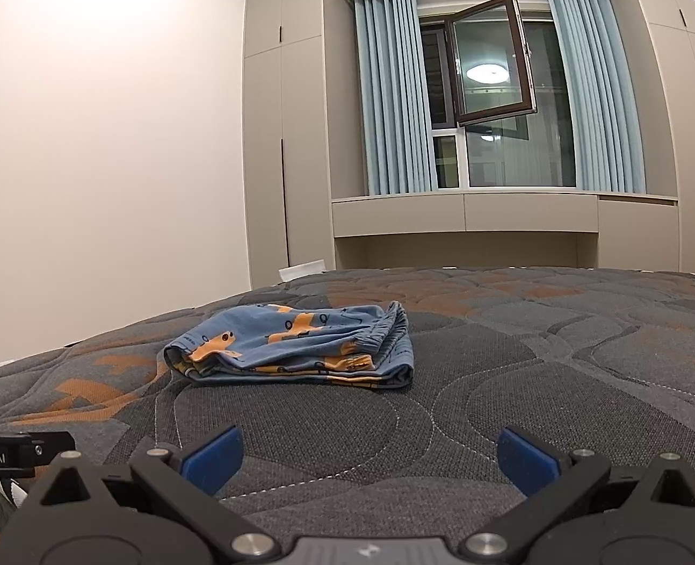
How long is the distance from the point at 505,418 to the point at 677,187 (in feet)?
6.59

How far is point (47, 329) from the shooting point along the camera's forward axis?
3.753 feet

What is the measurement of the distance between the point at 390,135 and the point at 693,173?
176.0 centimetres

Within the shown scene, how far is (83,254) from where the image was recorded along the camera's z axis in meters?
1.30

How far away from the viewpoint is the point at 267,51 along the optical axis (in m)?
2.09

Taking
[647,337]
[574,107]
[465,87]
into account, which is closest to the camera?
[647,337]

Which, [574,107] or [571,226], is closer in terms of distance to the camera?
[571,226]

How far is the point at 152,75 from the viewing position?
1545 mm

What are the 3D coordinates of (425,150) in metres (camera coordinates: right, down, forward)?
(0.457, -0.803, 2.285)

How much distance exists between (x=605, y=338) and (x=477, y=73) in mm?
2522

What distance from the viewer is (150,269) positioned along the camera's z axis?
1.62m

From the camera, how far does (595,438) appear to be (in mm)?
180

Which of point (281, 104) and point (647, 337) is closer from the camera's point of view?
point (647, 337)

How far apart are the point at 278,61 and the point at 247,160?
0.63 meters

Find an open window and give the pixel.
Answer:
[492, 56]

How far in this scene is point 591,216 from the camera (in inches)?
63.60

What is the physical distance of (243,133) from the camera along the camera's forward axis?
219.8cm

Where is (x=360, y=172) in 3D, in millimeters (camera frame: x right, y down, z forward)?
(73, -690, 2438)
